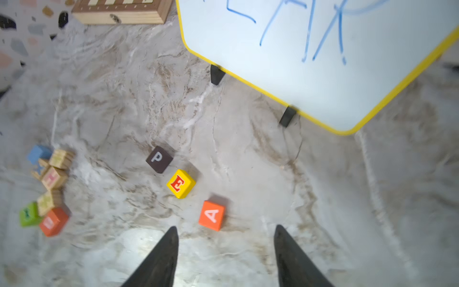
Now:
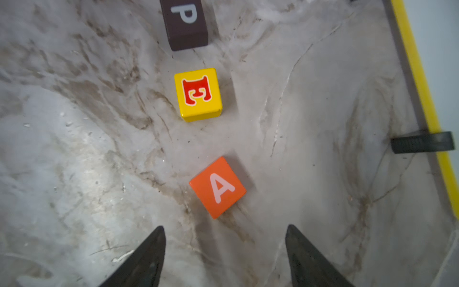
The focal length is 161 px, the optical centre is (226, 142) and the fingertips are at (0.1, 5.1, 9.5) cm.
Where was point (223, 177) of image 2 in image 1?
[210, 209]
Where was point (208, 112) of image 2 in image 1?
[187, 187]
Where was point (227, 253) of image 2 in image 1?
[239, 244]
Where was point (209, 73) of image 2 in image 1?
[178, 172]
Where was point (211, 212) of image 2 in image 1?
[215, 228]
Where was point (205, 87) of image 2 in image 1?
[179, 179]
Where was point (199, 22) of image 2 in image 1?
[164, 156]
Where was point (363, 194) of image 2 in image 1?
[287, 159]
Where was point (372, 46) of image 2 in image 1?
[240, 92]
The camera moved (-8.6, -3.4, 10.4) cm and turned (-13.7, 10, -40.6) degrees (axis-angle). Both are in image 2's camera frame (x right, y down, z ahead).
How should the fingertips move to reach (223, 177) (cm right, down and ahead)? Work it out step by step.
In image 1: (210, 209)
Lens distortion: small, but non-square pixels can throw off triangulation
Depth ~ 11.1 cm
Right of the camera = (x - centre x) * depth / focal length = (223 - 226) * 11.1 / 161 = -0.2 cm
Down from the camera = (y - centre y) * depth / focal length = (177 - 142) * 11.1 / 161 = 2.4 cm
From the fingertips = (right, down, depth) - fingertips = (-0.2, 2.4, 11.1) - (0.1, 5.1, 9.5) = (-0.3, -2.7, 1.6) cm
Between the fingers? no
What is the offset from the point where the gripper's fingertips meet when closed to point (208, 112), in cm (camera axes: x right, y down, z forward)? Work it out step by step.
In image 1: (187, 187)
Lens distortion: small
Corrected for the turn = (187, 187) rotated by (13.7, -10, 40.6) degrees = (151, 104)
Parallax in x = 151 - 208 = -57 px
Pixels from centre = 151 - 226 = -75 px
Depth = (focal length * move right - pixels from centre * move ahead) / parallax = (161 * (-8.6) - (-75) * 10.4) / (-57) = (-1384.6 - (-780)) / (-57) = -604.6 / (-57) = 10.6 cm
Right of the camera ~ -1.2 cm
Down from the camera ~ -1.8 cm
From the fingertips = (right, down, depth) - fingertips = (-1.2, -1.8, 10.6) - (0.1, 5.1, 9.5) = (-1.3, -6.9, 1.1) cm
Between the fingers? no
